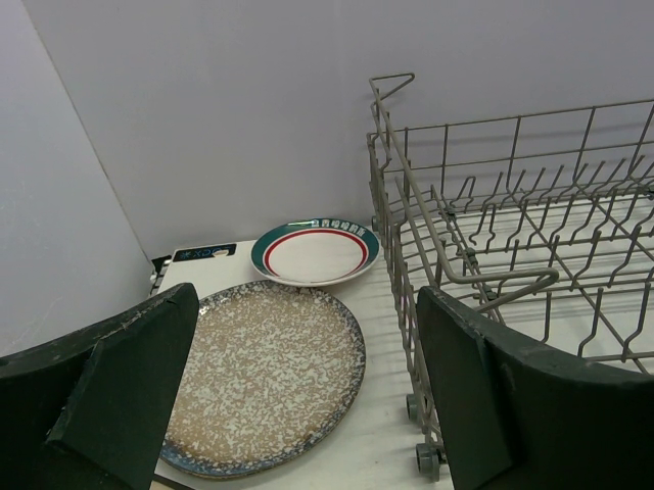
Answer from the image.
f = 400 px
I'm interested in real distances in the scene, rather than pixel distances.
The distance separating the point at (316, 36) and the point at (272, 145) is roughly 165 millimeters.
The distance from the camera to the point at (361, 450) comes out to 391 millimeters.
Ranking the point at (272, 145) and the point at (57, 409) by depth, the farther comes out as the point at (272, 145).
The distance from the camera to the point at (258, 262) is 600 millimeters.
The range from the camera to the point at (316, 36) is 527 millimeters.
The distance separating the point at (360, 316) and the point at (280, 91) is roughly 333 millimeters.
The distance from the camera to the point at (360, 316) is 530 millimeters.
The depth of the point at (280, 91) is 566 millimeters.
